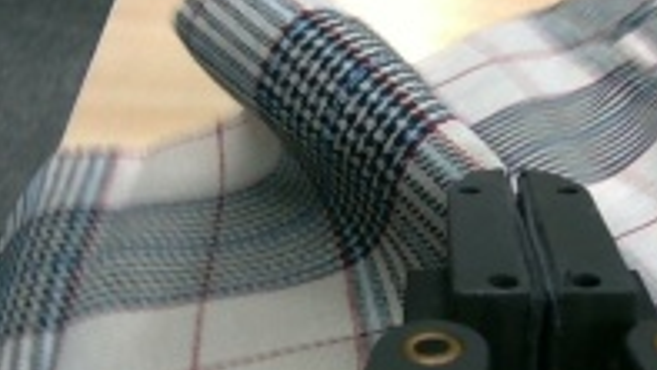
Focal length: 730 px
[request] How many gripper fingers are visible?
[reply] Two fingers.
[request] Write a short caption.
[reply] A black gripper at a rumpled plaid cloth on a light tabletop.
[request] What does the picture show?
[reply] A black gripper is at a piece of white, blue and black checked fabric with thin red lines, which lies rumpled on a light wooden surface.
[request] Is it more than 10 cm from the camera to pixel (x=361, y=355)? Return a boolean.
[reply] true
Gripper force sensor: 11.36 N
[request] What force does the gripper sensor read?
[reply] The gripper force sensor reads 11.36 N.
